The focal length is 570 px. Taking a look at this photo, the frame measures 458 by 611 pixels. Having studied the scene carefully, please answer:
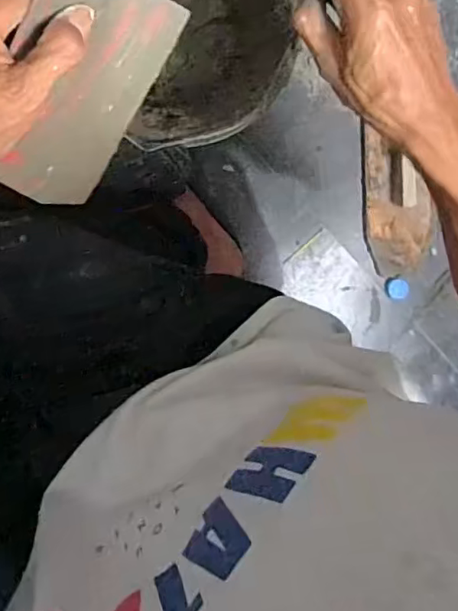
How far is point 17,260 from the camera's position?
0.447 meters

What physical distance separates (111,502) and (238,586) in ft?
0.489

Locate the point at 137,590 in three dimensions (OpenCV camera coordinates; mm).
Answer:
(-48, 145, 327)

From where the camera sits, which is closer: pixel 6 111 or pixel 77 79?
pixel 6 111

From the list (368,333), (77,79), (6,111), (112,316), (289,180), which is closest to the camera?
(6,111)

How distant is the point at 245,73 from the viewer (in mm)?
730

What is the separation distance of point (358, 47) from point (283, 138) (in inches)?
17.15

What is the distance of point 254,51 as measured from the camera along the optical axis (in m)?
0.709

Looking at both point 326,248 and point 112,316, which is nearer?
point 112,316

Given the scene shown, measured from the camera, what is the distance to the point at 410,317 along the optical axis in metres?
0.889

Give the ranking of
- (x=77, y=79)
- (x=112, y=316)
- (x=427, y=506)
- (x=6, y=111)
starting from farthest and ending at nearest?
(x=112, y=316) → (x=77, y=79) → (x=6, y=111) → (x=427, y=506)

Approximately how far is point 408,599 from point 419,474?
5.9 centimetres

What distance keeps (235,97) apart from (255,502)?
58.5 cm

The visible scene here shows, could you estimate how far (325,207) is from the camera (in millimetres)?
821

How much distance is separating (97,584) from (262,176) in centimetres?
57.3

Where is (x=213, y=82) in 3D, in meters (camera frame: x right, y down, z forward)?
(-0.021, -0.308, 0.753)

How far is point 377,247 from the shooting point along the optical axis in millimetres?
841

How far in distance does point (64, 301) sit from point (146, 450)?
0.132 metres

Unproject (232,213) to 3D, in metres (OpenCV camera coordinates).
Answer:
(0.006, -0.132, 0.801)

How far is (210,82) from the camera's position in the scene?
0.754 m

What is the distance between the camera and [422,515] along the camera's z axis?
26.0cm

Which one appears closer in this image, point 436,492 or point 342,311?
point 436,492

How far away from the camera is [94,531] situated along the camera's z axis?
1.276ft
